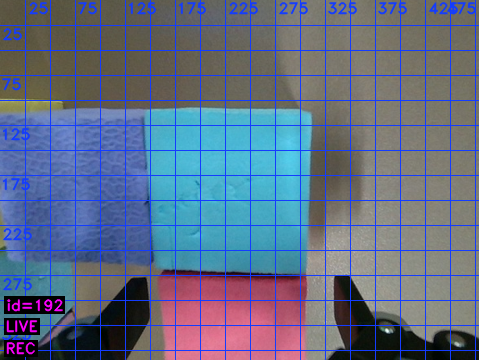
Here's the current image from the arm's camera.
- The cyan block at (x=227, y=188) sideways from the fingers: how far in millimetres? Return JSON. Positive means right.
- {"right_mm": -2}
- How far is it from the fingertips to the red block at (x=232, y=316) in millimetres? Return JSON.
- {"answer_mm": 40}
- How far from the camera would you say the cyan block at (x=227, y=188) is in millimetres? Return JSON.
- {"answer_mm": 115}
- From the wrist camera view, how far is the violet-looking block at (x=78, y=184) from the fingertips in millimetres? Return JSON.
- {"answer_mm": 92}
